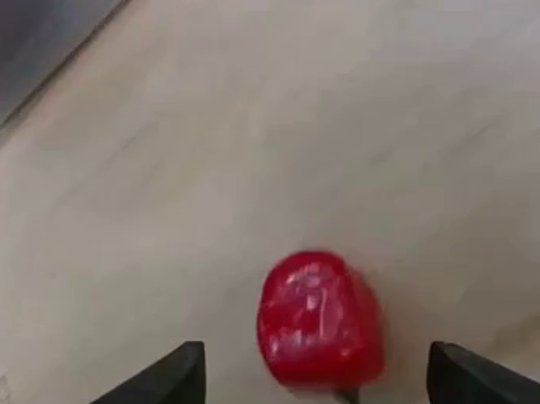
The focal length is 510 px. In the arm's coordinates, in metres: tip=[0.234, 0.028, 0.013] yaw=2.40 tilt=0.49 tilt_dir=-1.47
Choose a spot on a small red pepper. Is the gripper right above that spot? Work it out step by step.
Small red pepper: at (318, 315)
Spot straight below the gripper: (323, 359)
Gap right in the image ≈ -0.001 m
Gap up in the image ≈ 0.010 m
Image right, in the arm's axes = (cos(yaw), sin(yaw)) = (cos(2.40), sin(2.40)) = (-0.737, 0.675)
Image up, in the arm's axes = (-sin(yaw), cos(yaw)) = (-0.675, -0.737)
Move = gap right * image right + gap up * image up = -0.001 * (-0.737, 0.675) + 0.010 * (-0.675, -0.737) = (-0.006, -0.008) m
Target = tip + move = (0.234, 0.028) + (-0.006, -0.008) = (0.228, 0.020) m
Length of the move = sqrt((-0.006)^2 + (-0.008)^2) = 0.010 m
Lined up (within 0.02 m)? 0.010 < 0.02, so yes
